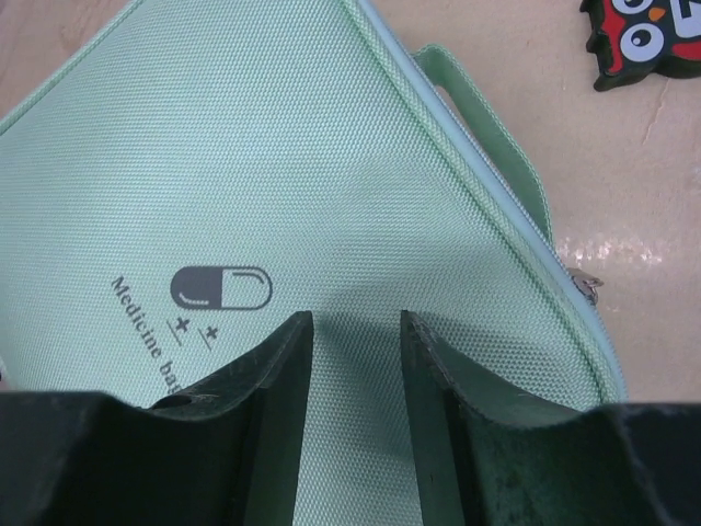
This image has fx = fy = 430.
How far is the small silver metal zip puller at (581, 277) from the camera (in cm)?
20.9
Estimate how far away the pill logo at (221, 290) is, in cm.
16.0
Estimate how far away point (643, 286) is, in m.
0.21
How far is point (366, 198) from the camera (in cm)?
15.0
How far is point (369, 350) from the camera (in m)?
0.15
